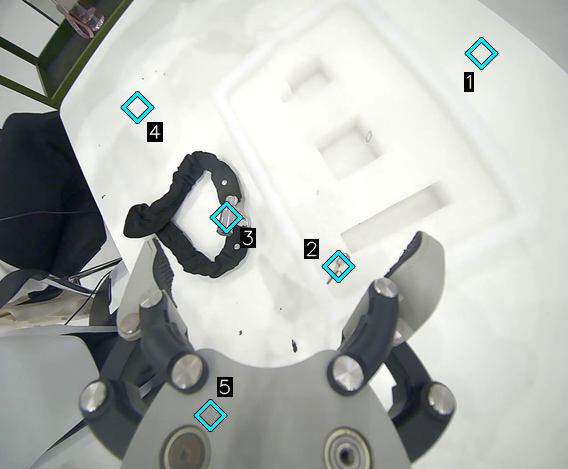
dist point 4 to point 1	50.0 cm.
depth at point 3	25.1 cm.
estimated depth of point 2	21.6 cm.
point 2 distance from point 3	13.6 cm.
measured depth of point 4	36.4 cm.
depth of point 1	20.2 cm.
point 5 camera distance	5.0 cm.
